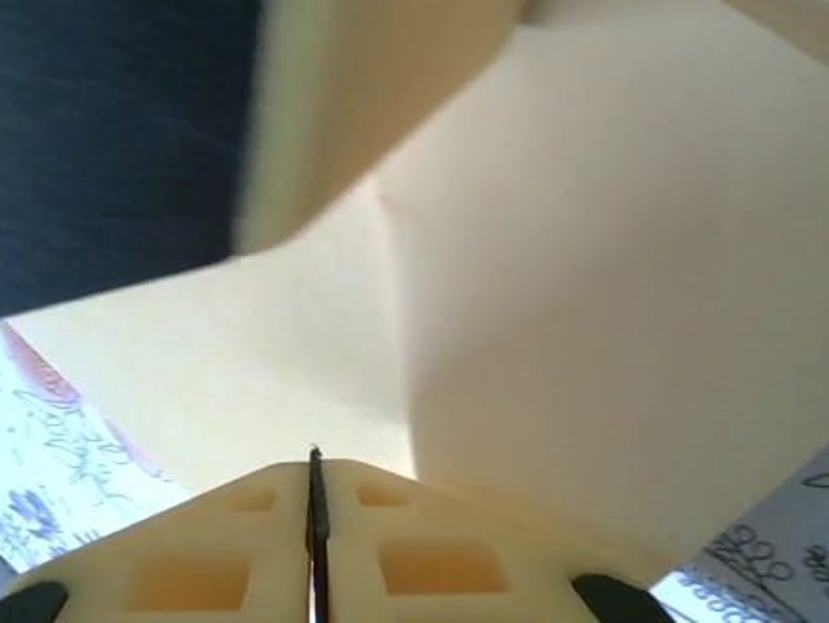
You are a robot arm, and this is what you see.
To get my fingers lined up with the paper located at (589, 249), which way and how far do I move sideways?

Right: 31 mm

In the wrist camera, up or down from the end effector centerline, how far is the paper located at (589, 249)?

Up: 32 mm

